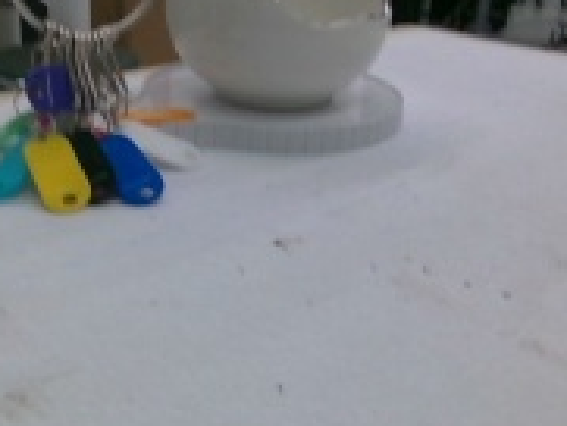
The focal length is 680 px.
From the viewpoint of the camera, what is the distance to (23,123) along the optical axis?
339 mm

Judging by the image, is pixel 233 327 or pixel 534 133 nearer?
pixel 233 327

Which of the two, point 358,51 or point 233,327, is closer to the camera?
point 233,327

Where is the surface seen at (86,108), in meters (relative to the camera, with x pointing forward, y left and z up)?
(0.322, 0.097, 0.051)

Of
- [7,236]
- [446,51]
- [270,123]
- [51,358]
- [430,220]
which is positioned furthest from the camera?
[446,51]

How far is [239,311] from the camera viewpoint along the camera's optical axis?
23.5cm

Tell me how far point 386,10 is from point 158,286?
24.8cm

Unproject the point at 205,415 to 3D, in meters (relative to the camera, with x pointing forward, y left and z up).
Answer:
(0.187, 0.022, -0.055)

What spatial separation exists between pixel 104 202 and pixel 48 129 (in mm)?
48

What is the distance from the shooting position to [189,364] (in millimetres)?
206

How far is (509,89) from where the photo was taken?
555mm

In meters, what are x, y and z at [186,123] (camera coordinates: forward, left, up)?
(0.373, 0.055, 0.050)

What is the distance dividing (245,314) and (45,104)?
0.153m

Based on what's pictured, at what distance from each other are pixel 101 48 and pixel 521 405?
0.245 meters

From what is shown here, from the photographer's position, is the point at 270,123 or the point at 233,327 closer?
the point at 233,327

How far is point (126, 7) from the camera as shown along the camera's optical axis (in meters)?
2.114

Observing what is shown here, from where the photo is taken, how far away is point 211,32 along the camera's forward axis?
36.6cm

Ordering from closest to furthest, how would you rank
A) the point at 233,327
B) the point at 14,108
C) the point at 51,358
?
the point at 51,358 → the point at 233,327 → the point at 14,108

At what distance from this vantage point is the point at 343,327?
0.762 ft

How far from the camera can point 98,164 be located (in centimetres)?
30.9

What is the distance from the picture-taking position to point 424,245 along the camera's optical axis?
0.293 meters

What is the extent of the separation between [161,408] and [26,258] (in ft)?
0.324

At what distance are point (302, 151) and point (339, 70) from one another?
5.3 cm
